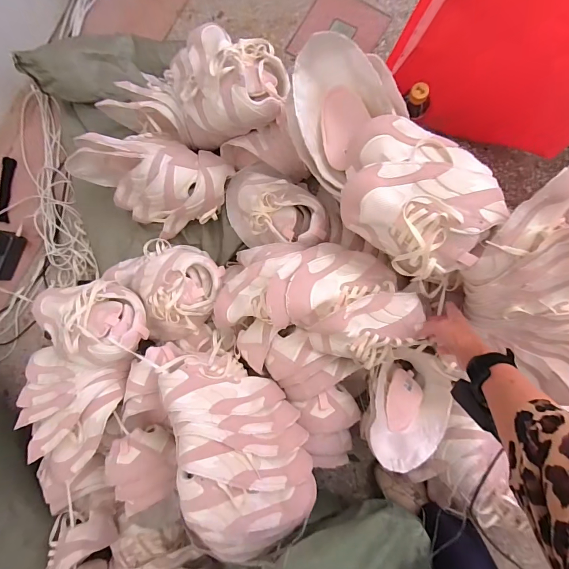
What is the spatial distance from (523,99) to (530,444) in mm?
577

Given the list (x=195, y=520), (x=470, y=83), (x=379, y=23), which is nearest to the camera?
(x=195, y=520)

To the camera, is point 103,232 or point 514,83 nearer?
point 514,83

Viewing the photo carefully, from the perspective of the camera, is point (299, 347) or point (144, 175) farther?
point (144, 175)

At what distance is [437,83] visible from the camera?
60.9cm

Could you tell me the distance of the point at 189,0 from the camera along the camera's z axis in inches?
34.07

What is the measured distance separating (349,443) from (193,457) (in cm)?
30.3

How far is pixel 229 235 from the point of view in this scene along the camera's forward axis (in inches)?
31.45

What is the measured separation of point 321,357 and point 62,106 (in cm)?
93.8

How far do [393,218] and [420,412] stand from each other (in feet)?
1.361

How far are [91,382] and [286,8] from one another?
38.35 inches

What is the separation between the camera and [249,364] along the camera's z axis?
25.07 inches

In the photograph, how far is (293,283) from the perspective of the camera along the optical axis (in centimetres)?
52.5

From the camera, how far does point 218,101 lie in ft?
1.969

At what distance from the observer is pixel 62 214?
0.904 metres

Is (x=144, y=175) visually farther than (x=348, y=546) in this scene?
Yes

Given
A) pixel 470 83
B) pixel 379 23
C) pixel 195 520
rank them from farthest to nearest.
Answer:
pixel 379 23 → pixel 470 83 → pixel 195 520

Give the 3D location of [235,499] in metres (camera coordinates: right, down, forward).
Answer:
(-0.076, 0.336, 0.517)

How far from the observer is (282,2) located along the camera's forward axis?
83.1 centimetres

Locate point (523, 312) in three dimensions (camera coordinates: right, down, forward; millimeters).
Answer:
(349, 41, 482)

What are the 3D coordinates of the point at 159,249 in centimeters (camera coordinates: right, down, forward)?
(-28.4, -7.9, 75.5)

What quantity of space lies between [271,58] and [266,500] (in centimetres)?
78.2

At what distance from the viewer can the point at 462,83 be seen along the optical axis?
0.595m
